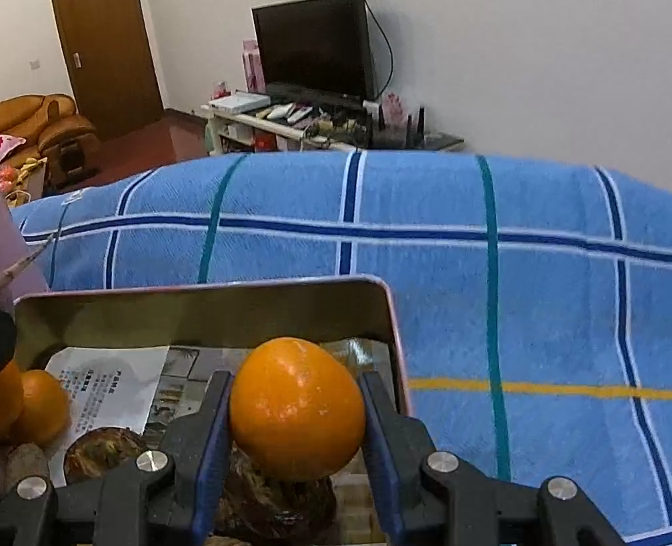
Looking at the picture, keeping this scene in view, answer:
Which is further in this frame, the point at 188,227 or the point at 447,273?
the point at 188,227

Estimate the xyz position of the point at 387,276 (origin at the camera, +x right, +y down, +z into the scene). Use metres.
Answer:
(0.027, 0.002, 0.212)

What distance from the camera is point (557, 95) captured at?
1047 mm

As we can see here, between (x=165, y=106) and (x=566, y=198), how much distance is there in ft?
14.754

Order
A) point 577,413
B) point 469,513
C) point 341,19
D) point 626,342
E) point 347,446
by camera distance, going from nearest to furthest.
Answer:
1. point 469,513
2. point 347,446
3. point 577,413
4. point 626,342
5. point 341,19

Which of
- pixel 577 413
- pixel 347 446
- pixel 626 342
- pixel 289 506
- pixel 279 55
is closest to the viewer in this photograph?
pixel 347 446

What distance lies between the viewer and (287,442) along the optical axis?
0.091m

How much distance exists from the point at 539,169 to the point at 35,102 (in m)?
3.865

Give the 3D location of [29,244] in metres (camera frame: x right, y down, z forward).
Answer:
(-0.262, -0.026, 0.280)

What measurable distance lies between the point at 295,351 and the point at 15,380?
12.6cm

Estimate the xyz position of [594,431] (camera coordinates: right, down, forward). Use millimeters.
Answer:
(118, 69, 148)

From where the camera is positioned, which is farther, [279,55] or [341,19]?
[279,55]

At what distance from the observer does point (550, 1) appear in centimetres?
89.4

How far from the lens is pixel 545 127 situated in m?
1.136

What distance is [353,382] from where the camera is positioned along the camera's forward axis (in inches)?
4.20

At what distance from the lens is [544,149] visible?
117.7 cm

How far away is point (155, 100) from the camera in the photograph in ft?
12.286

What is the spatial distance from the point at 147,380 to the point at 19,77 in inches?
166.93

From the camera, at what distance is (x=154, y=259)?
0.767 ft

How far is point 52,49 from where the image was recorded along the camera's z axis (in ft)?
9.152

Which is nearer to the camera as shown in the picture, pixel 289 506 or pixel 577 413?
pixel 289 506

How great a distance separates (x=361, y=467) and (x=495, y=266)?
12.0 cm

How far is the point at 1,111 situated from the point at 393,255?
150.46 inches
